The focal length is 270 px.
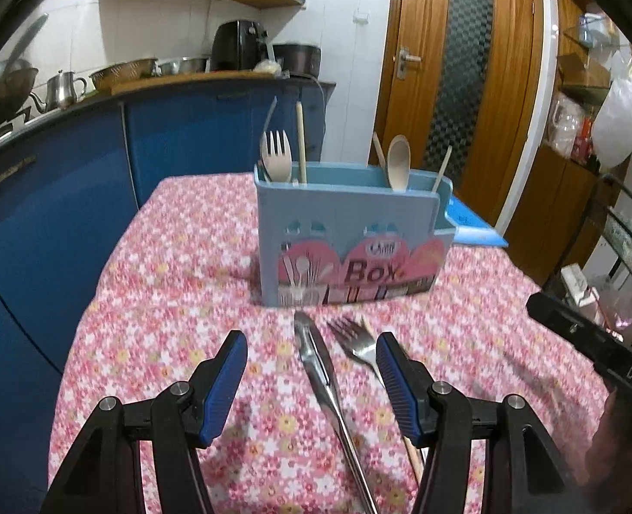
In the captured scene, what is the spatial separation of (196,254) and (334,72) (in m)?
1.436

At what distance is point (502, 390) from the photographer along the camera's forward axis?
16.7cm

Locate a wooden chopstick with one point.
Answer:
[413, 452]

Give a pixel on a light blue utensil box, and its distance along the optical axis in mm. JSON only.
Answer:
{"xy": [351, 236], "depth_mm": 201}

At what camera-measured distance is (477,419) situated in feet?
0.194

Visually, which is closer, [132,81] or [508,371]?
[508,371]

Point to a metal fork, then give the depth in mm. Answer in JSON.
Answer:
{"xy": [355, 346], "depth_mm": 194}

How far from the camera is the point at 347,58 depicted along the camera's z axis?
116.6 centimetres

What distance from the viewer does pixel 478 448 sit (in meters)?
0.129

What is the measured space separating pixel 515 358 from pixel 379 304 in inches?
6.17

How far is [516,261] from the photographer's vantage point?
1.097 metres

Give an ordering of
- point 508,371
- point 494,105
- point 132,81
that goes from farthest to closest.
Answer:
point 494,105 → point 132,81 → point 508,371

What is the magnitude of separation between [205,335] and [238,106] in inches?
29.25

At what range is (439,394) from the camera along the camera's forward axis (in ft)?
0.224

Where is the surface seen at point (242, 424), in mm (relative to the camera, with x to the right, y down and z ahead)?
(-48, 108, 143)

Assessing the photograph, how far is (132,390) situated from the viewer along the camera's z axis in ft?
0.471

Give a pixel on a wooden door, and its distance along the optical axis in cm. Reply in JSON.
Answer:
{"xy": [459, 80], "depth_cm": 98.2}

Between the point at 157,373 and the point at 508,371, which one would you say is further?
the point at 508,371

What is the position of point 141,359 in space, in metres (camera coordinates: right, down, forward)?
(-0.140, 0.080, 0.167)

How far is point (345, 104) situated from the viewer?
1.333 meters

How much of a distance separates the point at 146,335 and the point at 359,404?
0.587ft
